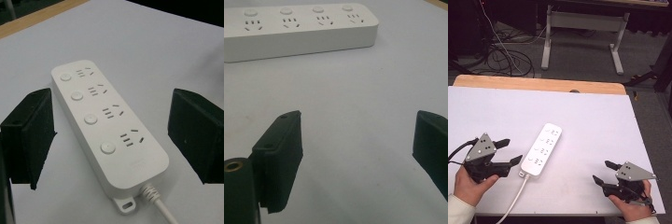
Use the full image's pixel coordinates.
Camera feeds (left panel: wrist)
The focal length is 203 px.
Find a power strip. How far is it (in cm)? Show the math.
Pixel: (108, 126)
Endpoints: (87, 160), (147, 129)
Size in the image = sqrt((147 - 87)**2 + (160 - 129)**2) = 68 px
Actual size ~ 7.4 cm
Depth = focal length * actual size / size in the image = 203 * 7.4 / 68 = 22.1 cm
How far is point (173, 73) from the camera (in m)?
0.342
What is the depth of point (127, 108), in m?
0.246
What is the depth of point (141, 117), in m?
0.276
